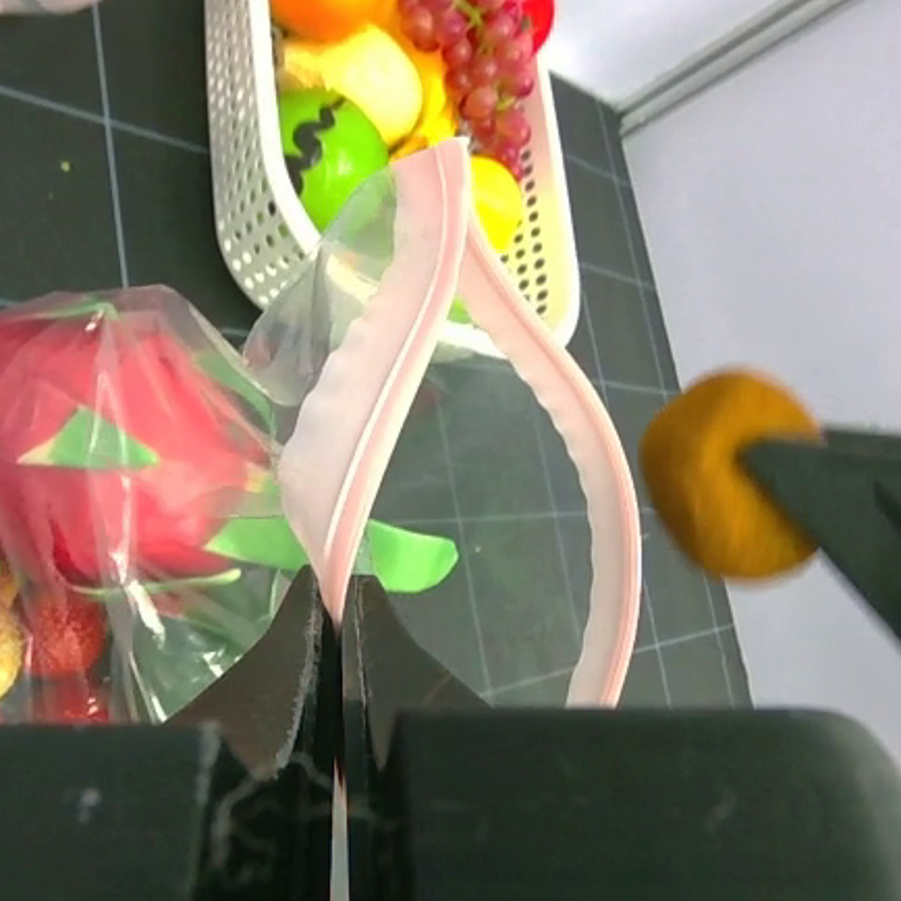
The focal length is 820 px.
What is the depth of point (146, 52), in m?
0.440
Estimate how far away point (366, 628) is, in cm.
11.1
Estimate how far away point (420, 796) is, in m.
0.033
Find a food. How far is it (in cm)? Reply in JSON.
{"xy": [366, 69], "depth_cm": 44.6}
